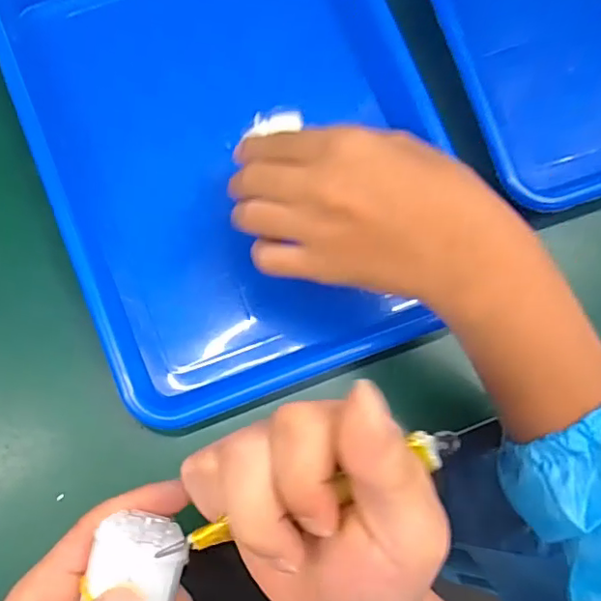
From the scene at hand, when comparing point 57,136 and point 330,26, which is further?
point 330,26

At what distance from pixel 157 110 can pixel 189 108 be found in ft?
0.08

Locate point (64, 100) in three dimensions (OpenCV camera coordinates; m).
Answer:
(-0.161, -0.132, 0.391)

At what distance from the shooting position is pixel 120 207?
38.3 cm

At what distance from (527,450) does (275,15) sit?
0.34 m

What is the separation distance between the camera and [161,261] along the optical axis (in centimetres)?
38.6

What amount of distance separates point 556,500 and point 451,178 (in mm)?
163

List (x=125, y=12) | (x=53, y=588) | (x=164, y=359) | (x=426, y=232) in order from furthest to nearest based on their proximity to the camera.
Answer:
(x=125, y=12), (x=164, y=359), (x=426, y=232), (x=53, y=588)

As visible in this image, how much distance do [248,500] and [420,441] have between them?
2.49 inches

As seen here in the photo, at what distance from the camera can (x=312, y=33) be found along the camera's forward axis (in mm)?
450

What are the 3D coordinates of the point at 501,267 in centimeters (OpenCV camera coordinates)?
(9.0, -1.3, 29.6)

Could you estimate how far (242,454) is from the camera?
19.8 centimetres

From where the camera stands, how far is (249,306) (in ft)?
1.29

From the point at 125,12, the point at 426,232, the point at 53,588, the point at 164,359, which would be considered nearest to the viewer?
the point at 53,588

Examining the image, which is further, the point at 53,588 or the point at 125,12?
the point at 125,12

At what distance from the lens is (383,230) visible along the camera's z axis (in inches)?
11.50

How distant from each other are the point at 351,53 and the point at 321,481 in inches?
13.44

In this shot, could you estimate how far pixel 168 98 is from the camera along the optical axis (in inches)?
17.08

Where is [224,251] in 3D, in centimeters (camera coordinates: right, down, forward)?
(-5.5, -3.2, 40.5)

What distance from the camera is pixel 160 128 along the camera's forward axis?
16.74 inches

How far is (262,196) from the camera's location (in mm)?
310

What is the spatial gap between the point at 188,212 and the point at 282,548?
268 millimetres

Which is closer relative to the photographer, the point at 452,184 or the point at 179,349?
the point at 452,184
